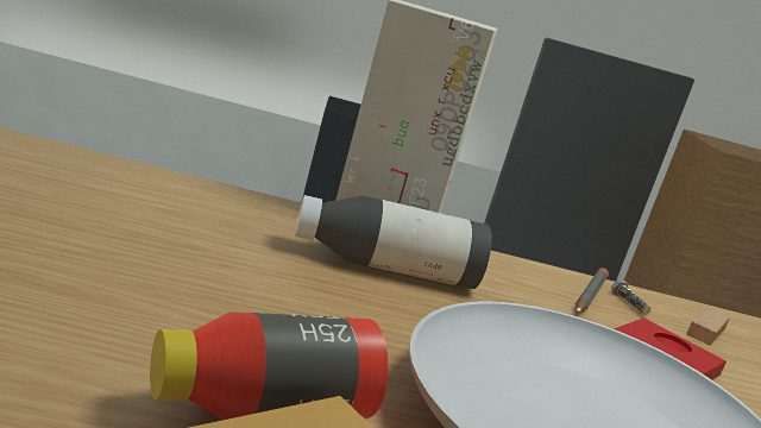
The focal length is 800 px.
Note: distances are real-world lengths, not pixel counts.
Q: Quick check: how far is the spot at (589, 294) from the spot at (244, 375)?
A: about 359mm
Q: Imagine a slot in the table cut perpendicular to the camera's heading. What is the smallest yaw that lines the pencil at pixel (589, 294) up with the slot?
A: about 65 degrees
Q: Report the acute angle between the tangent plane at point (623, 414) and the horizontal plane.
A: about 0 degrees
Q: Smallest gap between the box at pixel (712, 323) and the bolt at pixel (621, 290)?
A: about 30mm
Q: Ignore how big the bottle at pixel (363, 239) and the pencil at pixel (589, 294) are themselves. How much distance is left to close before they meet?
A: about 80mm
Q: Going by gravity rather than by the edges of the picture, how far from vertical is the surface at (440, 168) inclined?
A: about 0 degrees
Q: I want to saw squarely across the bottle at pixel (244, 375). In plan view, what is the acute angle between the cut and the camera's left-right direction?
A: about 62 degrees
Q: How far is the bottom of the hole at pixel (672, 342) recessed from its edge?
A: about 4mm
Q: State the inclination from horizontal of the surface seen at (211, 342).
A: about 37 degrees
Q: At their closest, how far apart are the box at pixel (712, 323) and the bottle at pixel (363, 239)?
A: about 177mm
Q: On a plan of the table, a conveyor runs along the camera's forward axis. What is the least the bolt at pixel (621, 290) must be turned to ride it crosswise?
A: about 73 degrees
